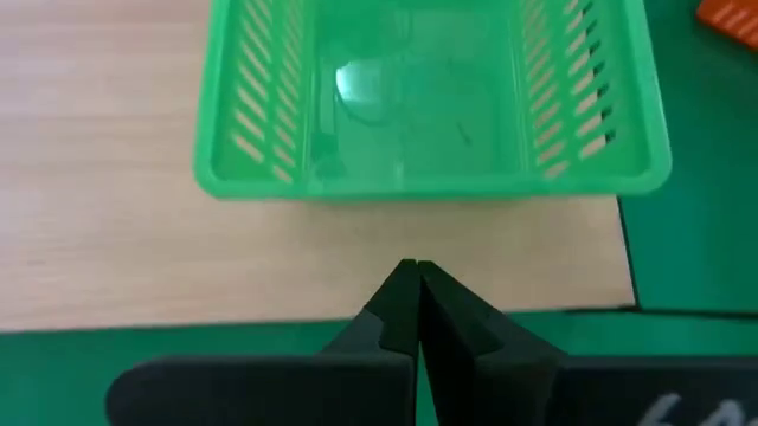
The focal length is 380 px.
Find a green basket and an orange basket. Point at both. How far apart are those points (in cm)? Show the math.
Green basket: pixel (380, 98), depth ≈ 16.4 cm
Orange basket: pixel (738, 24), depth ≈ 20.0 cm
Gap across the image ≈ 19.4 cm
Depth gap = 20.0 − 16.4 = 3.6 cm
Distance = √(gap across the image² + depth gap²) = √(19.4² + 3.6²) = 19.7 cm
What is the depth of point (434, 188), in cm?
9.2
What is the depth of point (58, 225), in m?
0.147
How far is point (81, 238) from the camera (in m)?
0.146
